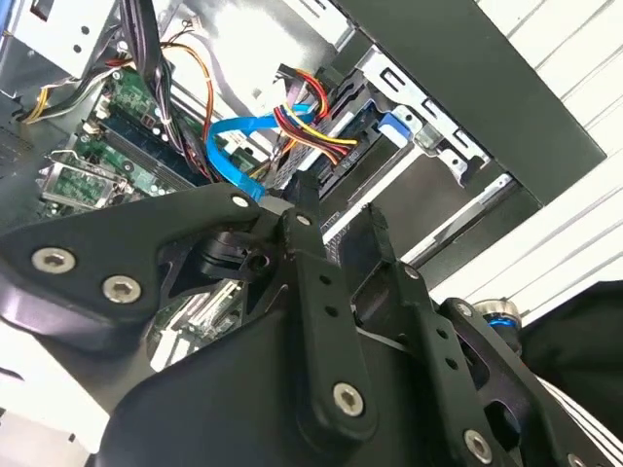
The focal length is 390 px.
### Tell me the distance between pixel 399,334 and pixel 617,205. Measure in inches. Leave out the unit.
16.4

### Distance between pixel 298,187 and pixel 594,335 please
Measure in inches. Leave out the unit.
29.4

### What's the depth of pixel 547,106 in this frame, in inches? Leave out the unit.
6.8

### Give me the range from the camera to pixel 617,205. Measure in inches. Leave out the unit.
15.4

